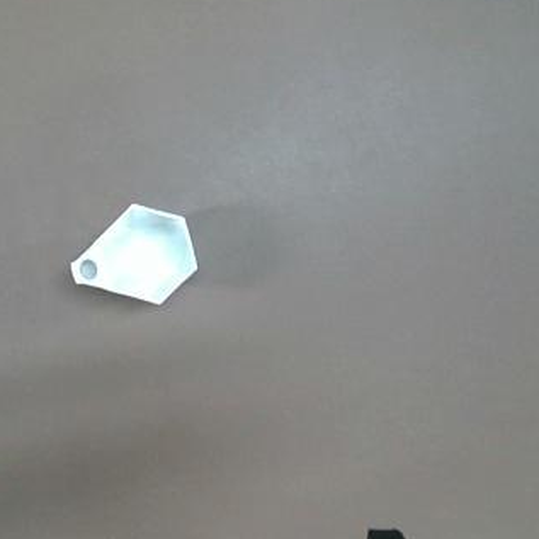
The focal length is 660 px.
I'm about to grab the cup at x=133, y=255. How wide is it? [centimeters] 9.2
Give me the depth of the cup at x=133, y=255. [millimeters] 581
